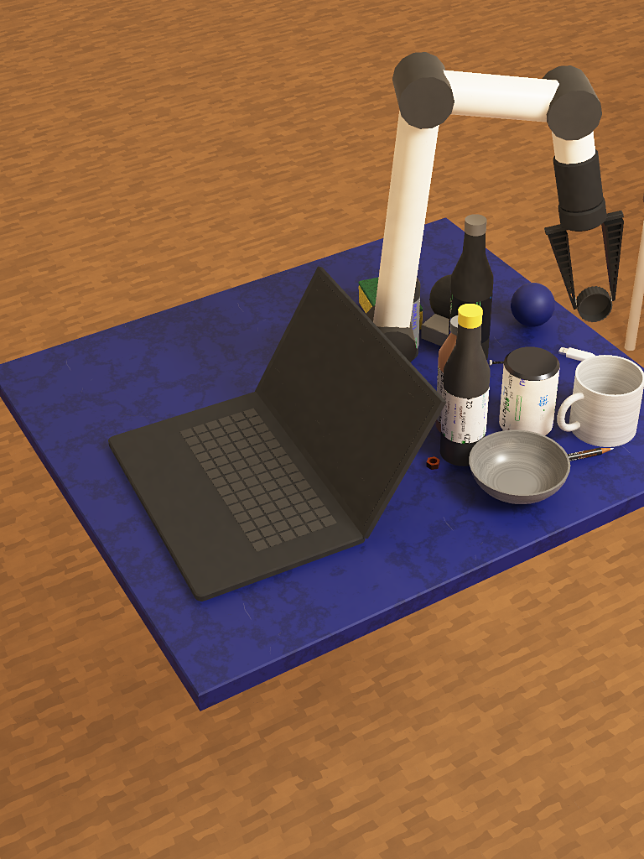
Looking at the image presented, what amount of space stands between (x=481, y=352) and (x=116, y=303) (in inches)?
86.74

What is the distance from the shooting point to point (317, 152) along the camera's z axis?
4.358 meters

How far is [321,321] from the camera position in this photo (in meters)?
1.746

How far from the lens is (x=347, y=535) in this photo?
5.304 feet

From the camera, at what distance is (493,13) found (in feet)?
17.228

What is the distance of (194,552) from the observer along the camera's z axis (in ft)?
5.249

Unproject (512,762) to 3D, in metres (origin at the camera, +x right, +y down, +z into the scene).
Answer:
(0.361, 0.630, 2.443)

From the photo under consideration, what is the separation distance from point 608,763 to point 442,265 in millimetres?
1013

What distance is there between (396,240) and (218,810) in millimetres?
1220

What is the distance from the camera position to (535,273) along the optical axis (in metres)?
3.750

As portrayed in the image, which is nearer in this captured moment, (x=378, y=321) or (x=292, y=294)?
(x=378, y=321)

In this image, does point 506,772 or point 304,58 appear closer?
point 506,772

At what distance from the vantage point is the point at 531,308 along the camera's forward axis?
1.932 meters

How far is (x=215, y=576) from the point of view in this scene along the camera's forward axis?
5.141ft

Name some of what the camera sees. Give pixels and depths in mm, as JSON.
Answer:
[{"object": "pen", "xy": [588, 453], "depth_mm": 1732}, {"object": "laptop", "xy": [285, 451], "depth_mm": 1744}]

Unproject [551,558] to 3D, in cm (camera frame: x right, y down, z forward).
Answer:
(50.7, 28.5, 285.7)

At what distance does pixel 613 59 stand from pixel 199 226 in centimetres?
187.7
